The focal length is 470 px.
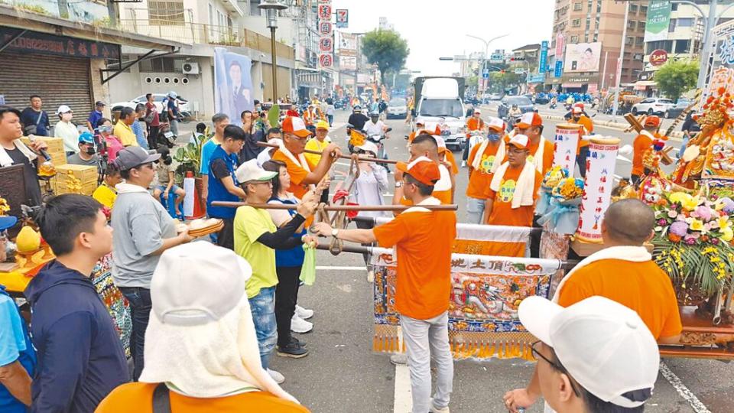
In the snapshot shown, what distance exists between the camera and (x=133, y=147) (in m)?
3.29

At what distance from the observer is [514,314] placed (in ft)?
13.6

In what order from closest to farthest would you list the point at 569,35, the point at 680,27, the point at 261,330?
the point at 261,330
the point at 680,27
the point at 569,35

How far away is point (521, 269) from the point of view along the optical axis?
13.4ft

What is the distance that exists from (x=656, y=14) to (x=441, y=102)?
55.5 m

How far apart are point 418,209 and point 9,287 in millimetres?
2794

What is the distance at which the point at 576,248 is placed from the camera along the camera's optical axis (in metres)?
4.05

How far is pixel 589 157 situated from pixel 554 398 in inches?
115

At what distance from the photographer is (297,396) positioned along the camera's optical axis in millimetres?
3732

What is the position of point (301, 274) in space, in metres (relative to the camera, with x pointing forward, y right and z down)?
(4.26, -0.60, 0.62)

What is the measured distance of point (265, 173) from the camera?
10.8ft

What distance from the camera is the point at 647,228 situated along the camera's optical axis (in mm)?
2361

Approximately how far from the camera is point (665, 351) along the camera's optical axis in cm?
366

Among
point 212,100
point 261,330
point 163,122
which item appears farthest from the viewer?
point 212,100

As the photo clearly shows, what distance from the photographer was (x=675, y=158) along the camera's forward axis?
1434 cm

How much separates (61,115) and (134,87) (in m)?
19.7

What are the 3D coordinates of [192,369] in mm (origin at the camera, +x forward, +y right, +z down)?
(1229, -459, 427)

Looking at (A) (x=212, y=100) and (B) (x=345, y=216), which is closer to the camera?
(B) (x=345, y=216)

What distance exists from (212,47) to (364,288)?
23.6 metres

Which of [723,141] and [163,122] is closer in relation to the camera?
[723,141]

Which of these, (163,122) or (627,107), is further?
(627,107)

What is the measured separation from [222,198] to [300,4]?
47793mm

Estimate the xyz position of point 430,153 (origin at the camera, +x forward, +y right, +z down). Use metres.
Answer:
(4.93, 0.67, -0.56)
